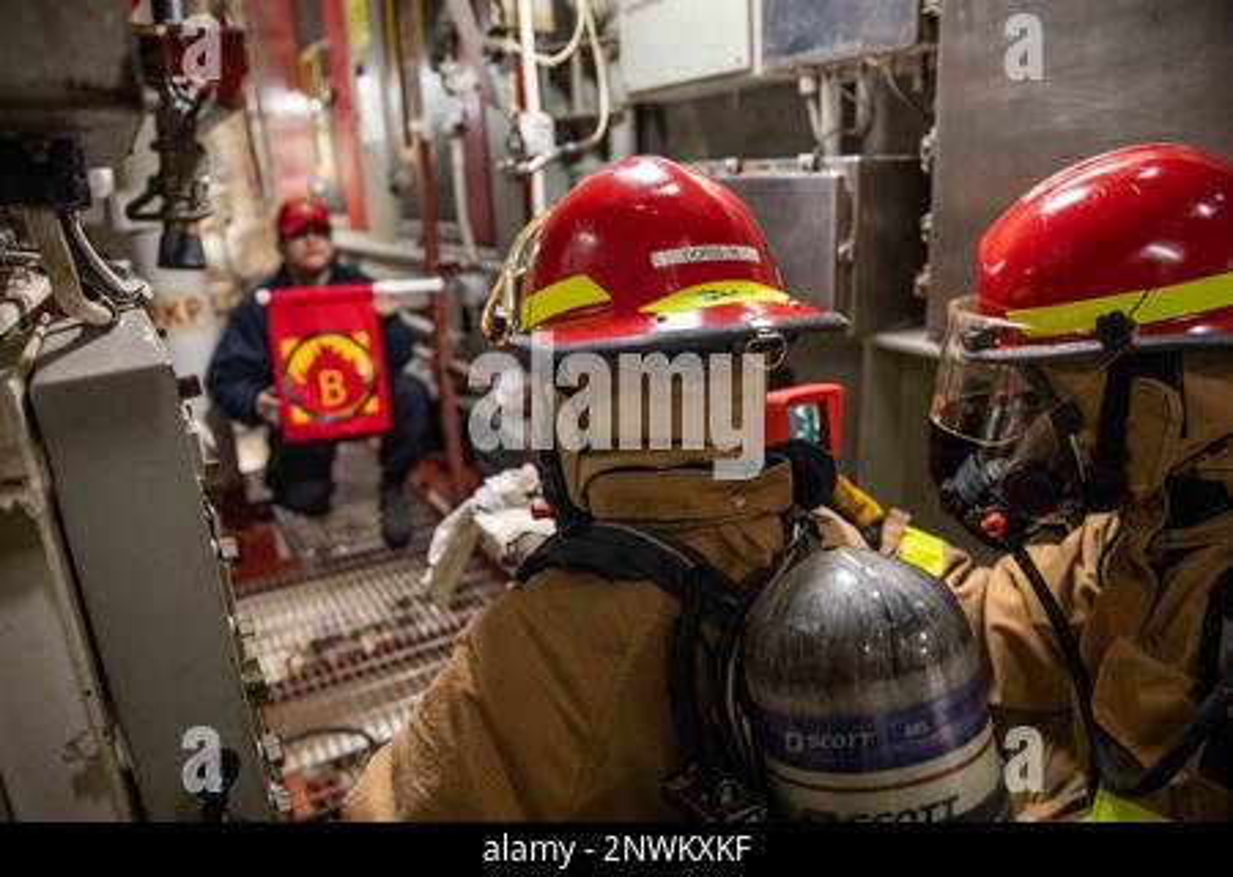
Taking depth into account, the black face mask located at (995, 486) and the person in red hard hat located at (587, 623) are 22 inches apart.
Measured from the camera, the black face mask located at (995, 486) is 51 inches away.
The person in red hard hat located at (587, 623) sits 39 inches from the camera.
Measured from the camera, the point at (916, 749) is 32 inches away.
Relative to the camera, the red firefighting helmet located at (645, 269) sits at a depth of 44 inches.
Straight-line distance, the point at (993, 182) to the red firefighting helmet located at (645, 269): 29 inches.
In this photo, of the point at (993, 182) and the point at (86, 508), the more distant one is the point at (993, 182).
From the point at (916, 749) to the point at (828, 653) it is 4 inches.
